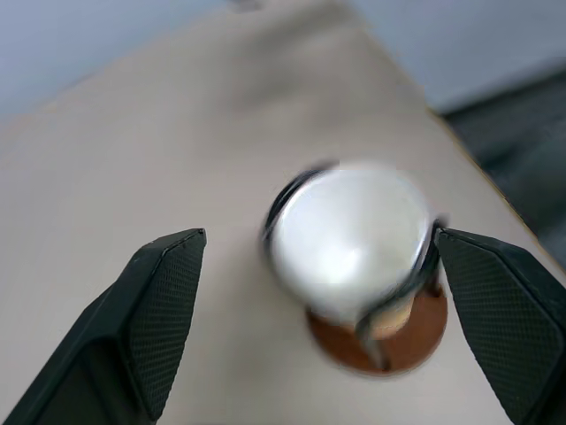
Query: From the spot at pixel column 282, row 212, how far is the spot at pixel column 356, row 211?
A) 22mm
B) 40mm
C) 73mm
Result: B
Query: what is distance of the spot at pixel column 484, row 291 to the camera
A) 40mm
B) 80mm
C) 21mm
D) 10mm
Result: B
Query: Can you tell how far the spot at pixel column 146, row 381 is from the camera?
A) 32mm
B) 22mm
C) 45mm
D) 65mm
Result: D
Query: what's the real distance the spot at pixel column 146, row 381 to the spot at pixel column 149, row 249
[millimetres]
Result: 27mm
